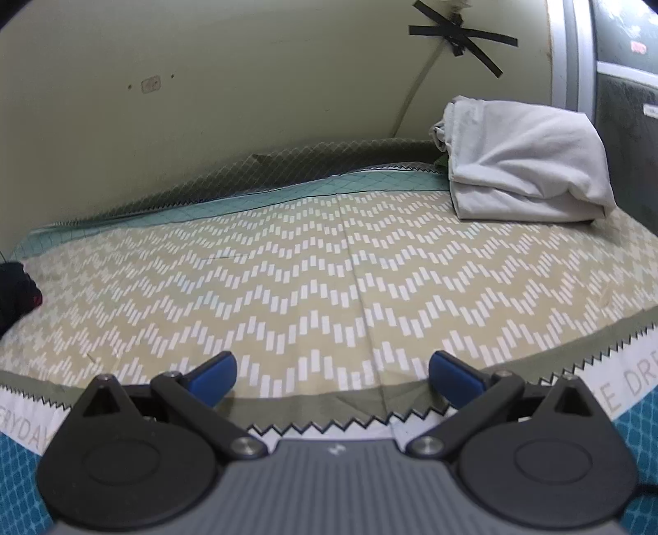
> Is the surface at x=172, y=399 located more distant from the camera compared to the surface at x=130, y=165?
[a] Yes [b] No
b
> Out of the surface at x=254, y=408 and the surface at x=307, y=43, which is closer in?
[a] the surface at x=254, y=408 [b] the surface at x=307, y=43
a
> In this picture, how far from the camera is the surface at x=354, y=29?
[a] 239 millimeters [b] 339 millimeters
b
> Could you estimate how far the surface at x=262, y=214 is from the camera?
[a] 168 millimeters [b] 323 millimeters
b
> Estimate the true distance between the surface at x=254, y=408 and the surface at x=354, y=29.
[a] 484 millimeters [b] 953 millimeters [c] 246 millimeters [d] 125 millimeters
a
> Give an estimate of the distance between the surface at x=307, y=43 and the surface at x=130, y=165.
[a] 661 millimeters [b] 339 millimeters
b
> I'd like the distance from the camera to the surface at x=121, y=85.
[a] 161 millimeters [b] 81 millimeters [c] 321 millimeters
c
